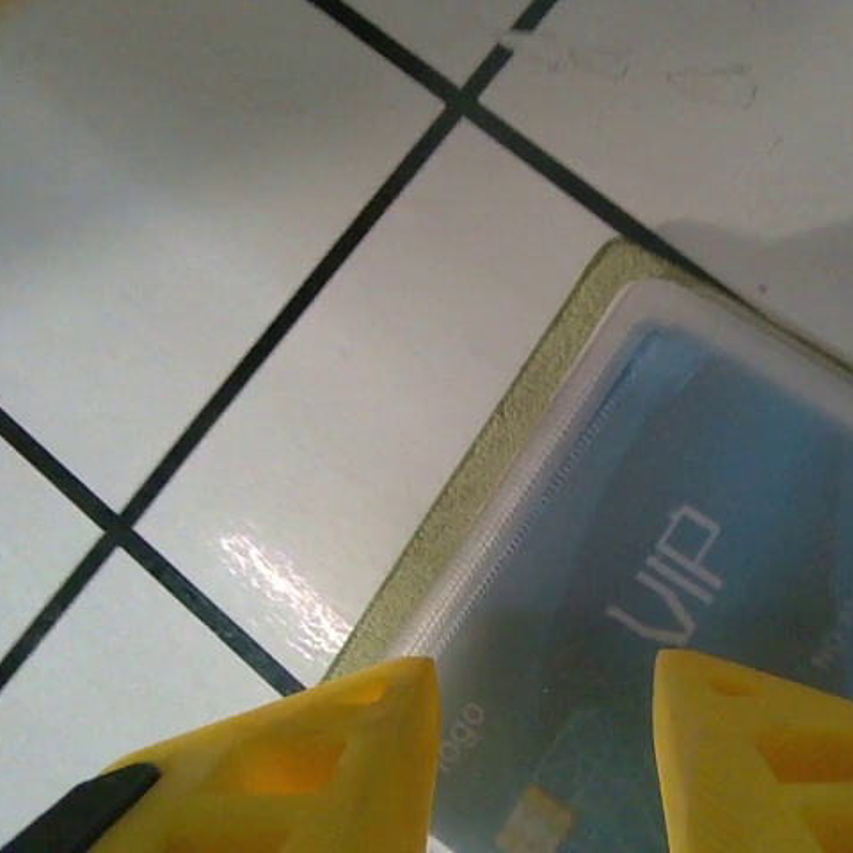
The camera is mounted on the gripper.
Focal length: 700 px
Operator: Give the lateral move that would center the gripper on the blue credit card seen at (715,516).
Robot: Something like 0.026 m right.
